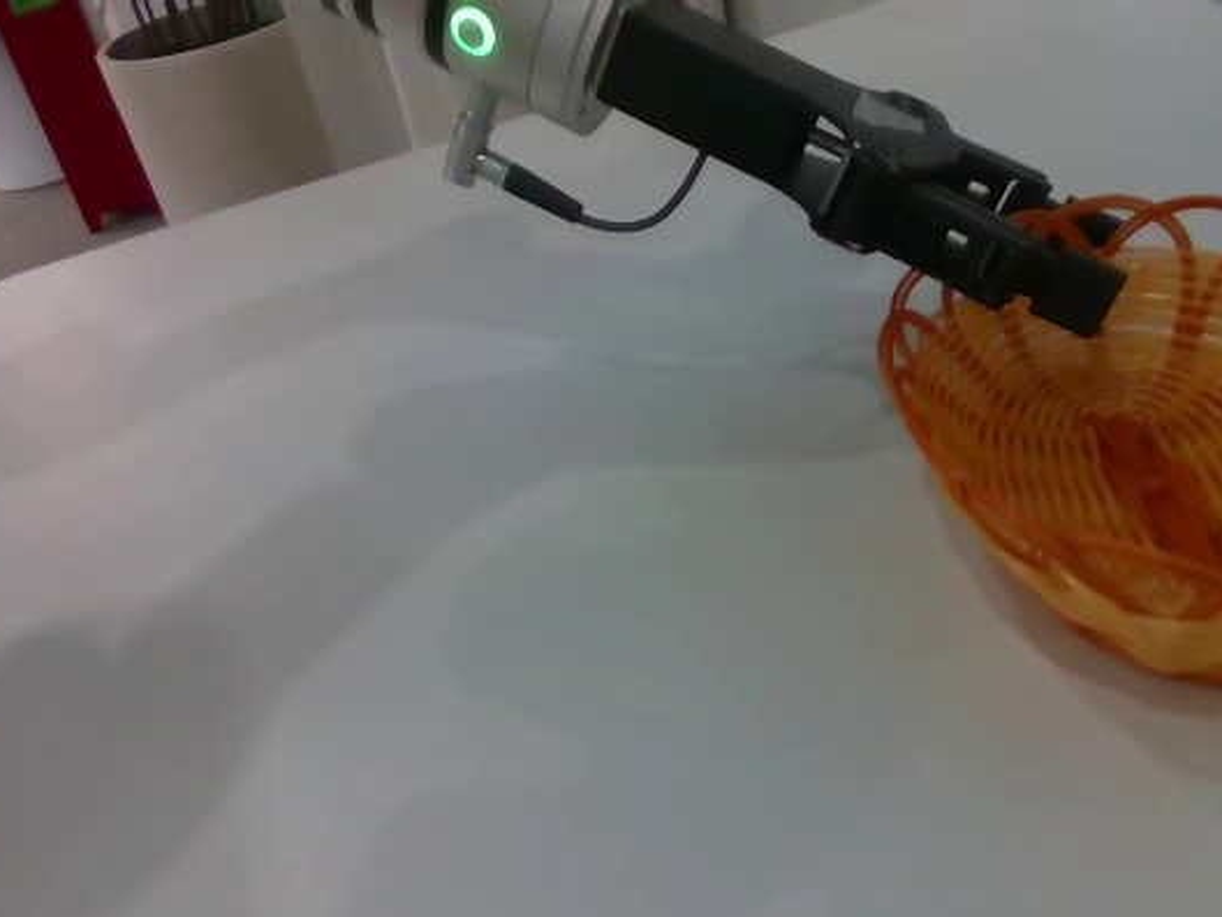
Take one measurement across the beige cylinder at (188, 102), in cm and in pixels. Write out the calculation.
Actual span ≈ 25.3 cm
Edges: (125, 125), (300, 63)
Span in the image = √((300 − 125)² + (125 − 63)²) = 186 px
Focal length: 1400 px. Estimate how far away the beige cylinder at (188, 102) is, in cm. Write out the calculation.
Distance = focal length × actual span / span in the image = 1400 × 25.3 / 186 = 190.4 cm
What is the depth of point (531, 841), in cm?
31.2
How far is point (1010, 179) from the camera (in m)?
0.391
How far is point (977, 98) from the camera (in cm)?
63.4
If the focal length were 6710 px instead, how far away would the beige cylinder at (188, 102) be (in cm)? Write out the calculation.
Distance = focal length × actual span / span in the image = 6710 × 25.3 / 186 = 912.7 cm
